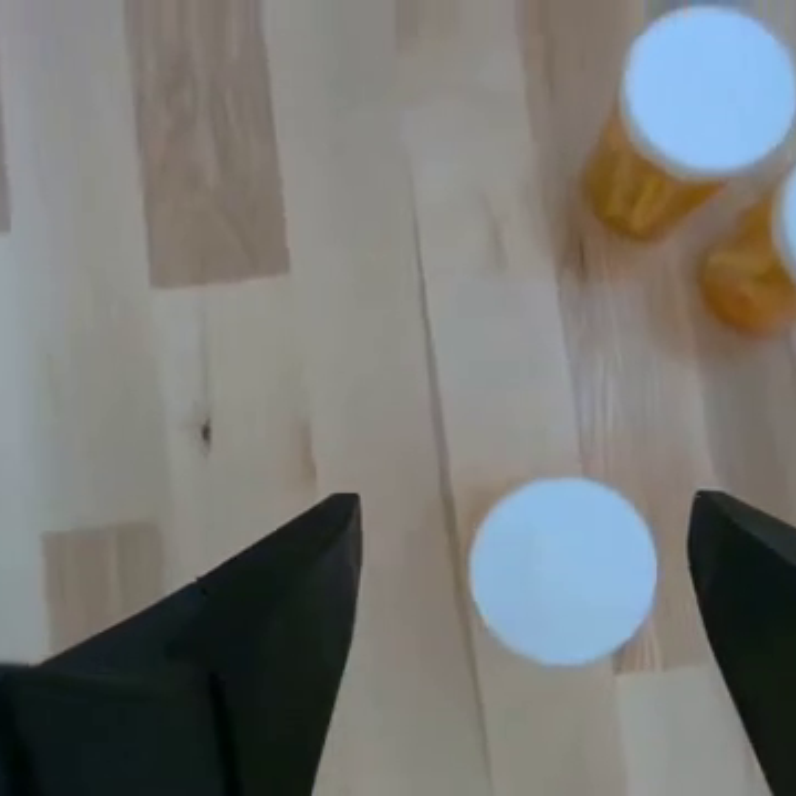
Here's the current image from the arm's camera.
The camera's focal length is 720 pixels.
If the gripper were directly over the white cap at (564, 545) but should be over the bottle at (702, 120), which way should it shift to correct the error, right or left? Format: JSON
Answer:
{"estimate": "right"}
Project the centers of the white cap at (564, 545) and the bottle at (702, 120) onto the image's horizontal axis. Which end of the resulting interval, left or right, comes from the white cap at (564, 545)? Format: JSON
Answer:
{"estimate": "left"}
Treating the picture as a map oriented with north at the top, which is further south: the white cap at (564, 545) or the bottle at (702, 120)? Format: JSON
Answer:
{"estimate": "the white cap"}
